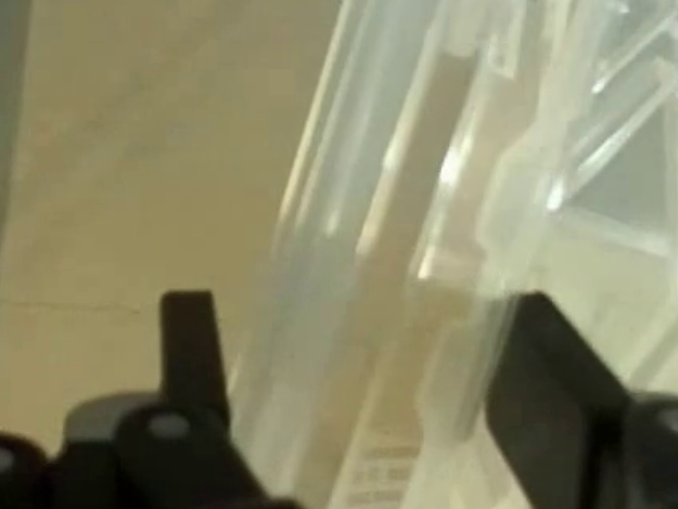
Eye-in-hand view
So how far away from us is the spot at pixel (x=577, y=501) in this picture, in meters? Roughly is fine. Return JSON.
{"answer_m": 0.14}
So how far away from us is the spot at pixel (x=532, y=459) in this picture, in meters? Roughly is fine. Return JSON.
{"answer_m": 0.16}
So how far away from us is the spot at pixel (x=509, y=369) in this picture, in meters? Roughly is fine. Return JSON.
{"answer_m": 0.17}
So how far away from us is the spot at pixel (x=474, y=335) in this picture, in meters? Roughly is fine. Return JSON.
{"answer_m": 0.17}
